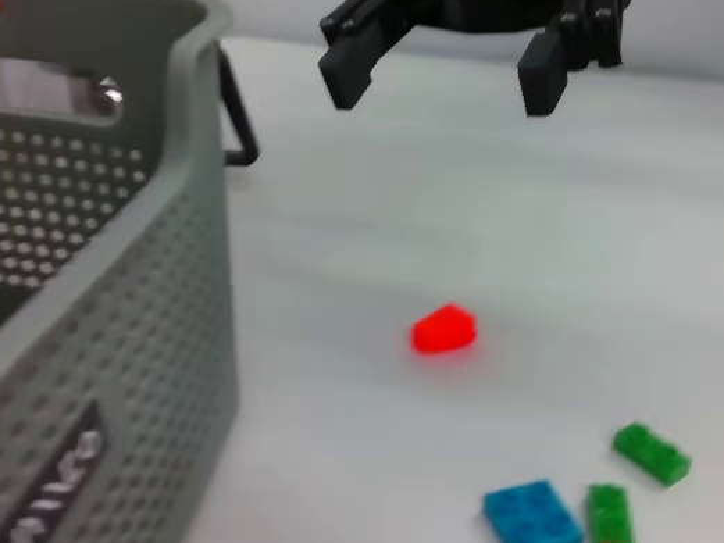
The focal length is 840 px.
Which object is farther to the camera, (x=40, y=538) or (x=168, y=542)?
(x=168, y=542)

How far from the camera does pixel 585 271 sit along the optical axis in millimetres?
524

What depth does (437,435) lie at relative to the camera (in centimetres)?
40.1

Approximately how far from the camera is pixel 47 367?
0.228 m

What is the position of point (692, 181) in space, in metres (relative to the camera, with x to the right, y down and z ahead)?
(0.248, -0.068, 0.633)

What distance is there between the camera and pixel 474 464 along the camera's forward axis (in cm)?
38.5

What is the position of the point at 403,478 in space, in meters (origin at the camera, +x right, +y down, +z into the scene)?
(0.019, 0.092, 0.378)

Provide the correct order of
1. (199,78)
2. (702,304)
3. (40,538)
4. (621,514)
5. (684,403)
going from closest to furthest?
(40,538)
(199,78)
(621,514)
(684,403)
(702,304)

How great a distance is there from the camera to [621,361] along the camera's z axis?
44.9cm

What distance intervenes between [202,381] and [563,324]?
223 mm

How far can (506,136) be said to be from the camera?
2.300ft

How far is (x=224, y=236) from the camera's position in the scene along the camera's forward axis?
1.159 ft

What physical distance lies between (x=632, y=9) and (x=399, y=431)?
586 mm

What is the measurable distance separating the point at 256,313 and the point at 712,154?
40.8cm

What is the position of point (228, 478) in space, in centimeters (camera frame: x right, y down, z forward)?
(-5.9, 9.2, 37.7)

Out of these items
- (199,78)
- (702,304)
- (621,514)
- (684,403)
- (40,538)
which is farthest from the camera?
(702,304)

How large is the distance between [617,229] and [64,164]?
35.4 centimetres

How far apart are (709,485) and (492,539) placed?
0.345 ft

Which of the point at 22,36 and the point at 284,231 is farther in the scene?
the point at 284,231

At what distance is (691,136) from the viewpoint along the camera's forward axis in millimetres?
706

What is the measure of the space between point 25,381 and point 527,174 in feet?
1.586

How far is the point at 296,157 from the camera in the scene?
2.172ft

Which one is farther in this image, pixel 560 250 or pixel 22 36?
pixel 560 250
